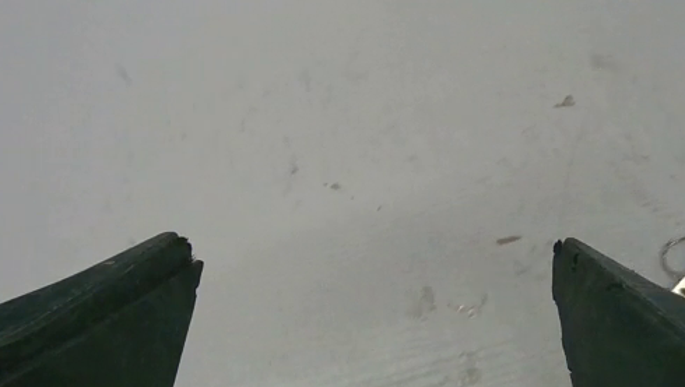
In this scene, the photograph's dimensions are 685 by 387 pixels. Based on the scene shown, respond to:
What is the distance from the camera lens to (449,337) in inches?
11.62

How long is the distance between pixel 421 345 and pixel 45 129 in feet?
0.874

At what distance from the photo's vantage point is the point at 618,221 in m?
0.307

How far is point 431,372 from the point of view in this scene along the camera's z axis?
0.950 feet

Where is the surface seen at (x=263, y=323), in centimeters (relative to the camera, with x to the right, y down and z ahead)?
(-3.9, 6.6, 31.3)

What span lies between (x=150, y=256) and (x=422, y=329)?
19.7 cm

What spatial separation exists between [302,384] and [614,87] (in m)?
0.241

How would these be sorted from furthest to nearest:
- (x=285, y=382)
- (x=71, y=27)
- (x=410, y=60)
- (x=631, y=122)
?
(x=71, y=27), (x=410, y=60), (x=631, y=122), (x=285, y=382)

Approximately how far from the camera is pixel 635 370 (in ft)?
0.304

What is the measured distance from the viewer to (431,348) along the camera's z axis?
11.59 inches

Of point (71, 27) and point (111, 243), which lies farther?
point (71, 27)

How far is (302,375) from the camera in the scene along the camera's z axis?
0.299 m

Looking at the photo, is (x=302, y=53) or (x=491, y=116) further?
(x=302, y=53)

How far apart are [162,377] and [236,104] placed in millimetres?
261

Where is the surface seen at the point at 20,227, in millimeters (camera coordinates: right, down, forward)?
(-183, 19, 360)

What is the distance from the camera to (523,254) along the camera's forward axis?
30.7cm

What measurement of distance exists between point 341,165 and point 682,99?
0.200 meters

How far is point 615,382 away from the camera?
0.101 metres

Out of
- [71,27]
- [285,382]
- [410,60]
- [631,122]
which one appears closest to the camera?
[285,382]

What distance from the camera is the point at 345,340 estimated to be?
0.993 feet

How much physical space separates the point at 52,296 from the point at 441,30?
0.319 m

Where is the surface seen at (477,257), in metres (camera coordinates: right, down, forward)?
(0.071, 0.033, 0.311)

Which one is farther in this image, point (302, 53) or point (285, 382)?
point (302, 53)
